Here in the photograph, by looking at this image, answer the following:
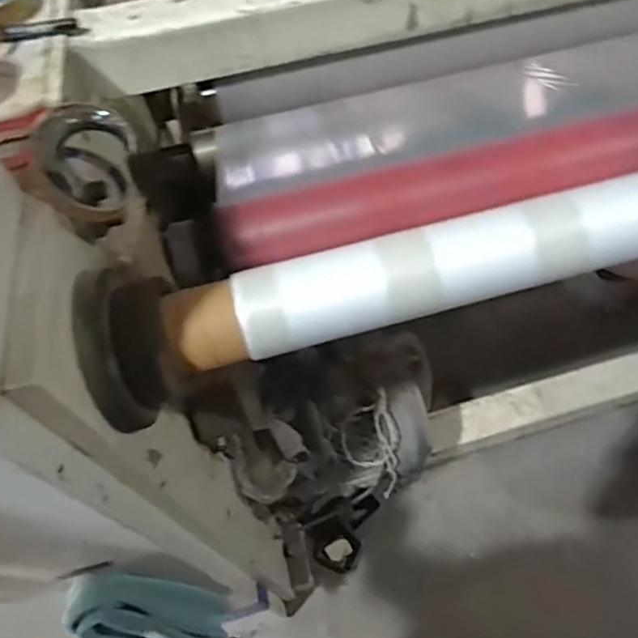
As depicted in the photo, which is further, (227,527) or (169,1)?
(227,527)

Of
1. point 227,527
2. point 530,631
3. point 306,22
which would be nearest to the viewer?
point 306,22

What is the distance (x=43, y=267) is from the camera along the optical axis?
0.462m

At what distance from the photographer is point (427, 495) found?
1.513 meters

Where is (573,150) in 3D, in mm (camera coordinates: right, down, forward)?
(277, -184, 582)

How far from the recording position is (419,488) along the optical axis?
1.528 meters

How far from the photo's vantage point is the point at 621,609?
1318 mm

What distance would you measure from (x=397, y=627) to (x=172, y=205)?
1094mm

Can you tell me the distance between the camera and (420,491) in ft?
4.997

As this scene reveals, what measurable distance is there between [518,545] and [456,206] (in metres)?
1.097

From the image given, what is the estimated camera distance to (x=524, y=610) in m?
1.309

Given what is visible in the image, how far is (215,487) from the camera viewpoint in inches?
33.21

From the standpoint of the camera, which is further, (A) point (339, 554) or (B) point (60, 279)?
(A) point (339, 554)

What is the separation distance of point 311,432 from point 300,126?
1.763 feet

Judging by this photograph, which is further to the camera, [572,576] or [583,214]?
[572,576]

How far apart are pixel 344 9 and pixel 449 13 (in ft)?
0.457

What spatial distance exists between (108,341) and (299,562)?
103.8 cm

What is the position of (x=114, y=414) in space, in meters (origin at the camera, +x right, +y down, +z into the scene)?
(-0.179, 0.083, 0.515)

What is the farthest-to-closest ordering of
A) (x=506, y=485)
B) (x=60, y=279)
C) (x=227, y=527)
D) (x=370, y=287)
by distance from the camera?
(x=506, y=485) > (x=227, y=527) > (x=370, y=287) > (x=60, y=279)

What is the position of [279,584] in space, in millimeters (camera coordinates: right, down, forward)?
(-84, 582, 1269)

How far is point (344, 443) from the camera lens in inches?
41.92

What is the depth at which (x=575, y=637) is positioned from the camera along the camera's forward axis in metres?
1.244

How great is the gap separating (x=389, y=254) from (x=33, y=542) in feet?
1.477
